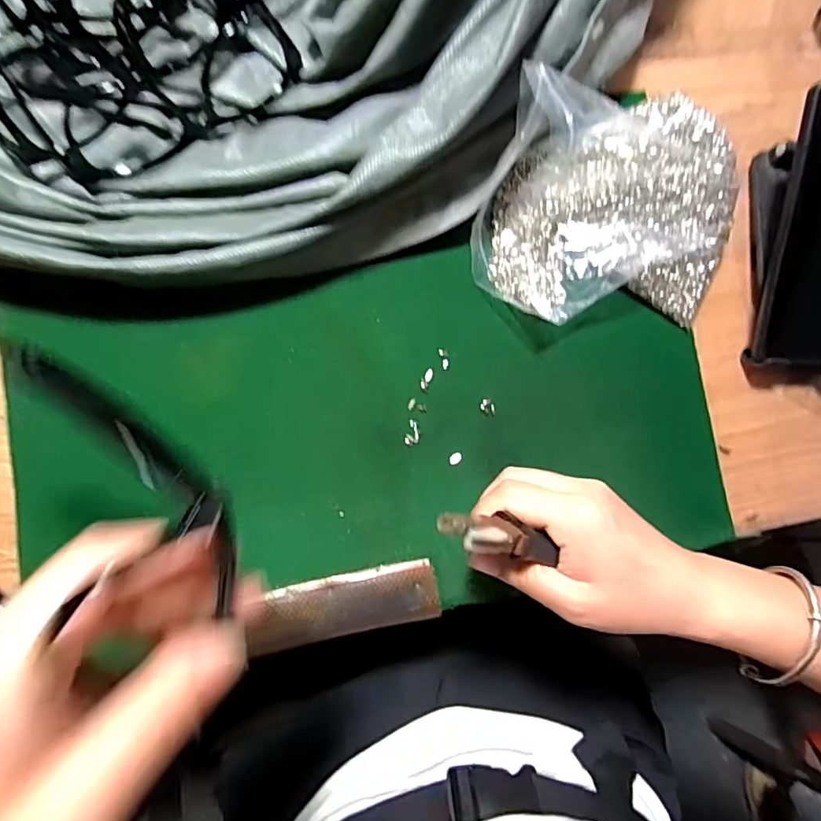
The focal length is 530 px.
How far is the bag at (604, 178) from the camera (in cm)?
33.6
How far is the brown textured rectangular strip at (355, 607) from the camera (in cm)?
31.2
